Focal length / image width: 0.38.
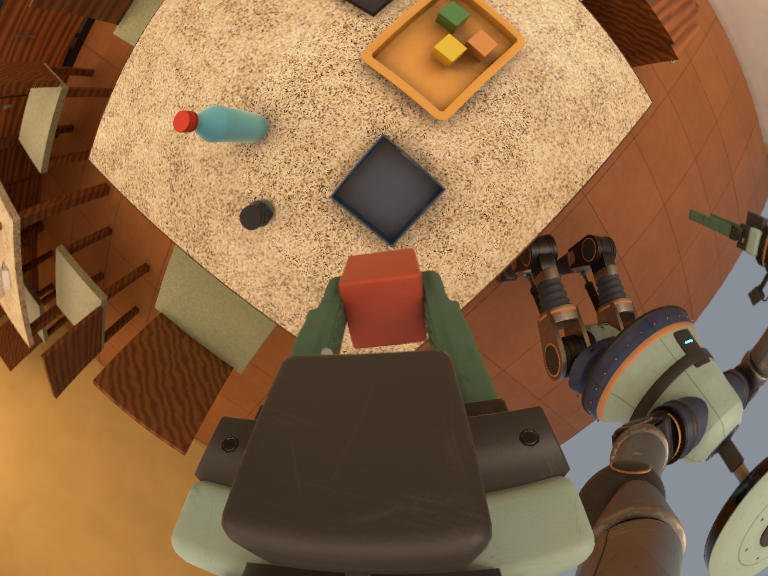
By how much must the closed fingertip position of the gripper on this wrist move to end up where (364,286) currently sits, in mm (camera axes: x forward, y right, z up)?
(-32, -10, 0)

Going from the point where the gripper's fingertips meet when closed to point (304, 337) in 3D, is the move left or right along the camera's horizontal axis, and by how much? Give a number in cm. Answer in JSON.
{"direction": "left", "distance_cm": 3.2}

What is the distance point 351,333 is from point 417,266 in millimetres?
48

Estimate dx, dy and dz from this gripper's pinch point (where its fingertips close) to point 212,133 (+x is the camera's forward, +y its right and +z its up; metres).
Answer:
(0.134, -0.229, 0.205)

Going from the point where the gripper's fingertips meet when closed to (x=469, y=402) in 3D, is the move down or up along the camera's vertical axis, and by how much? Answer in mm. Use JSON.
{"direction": "down", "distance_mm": 33}

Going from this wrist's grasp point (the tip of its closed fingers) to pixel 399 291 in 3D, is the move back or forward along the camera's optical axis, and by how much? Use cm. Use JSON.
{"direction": "back", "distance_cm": 3.1}

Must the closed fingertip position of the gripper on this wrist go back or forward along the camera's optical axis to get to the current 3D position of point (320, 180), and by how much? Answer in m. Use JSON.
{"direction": "forward", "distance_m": 0.323}

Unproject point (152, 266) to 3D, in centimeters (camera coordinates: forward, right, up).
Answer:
(136.5, -139.8, 13.0)

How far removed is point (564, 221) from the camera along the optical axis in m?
1.232

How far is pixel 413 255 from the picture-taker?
15.6 centimetres

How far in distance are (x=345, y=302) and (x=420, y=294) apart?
0.036 meters

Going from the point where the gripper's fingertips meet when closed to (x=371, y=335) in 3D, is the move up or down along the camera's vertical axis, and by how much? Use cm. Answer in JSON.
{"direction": "down", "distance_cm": 2.5}

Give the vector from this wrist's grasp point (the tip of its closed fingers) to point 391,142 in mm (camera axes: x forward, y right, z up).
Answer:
(257, 12, 232)

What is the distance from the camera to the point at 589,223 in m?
1.228

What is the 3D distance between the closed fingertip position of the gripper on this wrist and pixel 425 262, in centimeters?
40.1

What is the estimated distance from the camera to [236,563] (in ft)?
0.095

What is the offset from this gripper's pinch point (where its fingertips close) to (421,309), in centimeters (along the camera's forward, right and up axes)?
(-2.7, 1.8, -1.1)

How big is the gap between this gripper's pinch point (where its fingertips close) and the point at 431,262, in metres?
0.403

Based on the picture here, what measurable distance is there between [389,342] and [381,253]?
0.051m

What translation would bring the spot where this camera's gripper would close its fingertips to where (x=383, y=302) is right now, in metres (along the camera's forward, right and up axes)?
(-0.029, -0.001, -0.008)
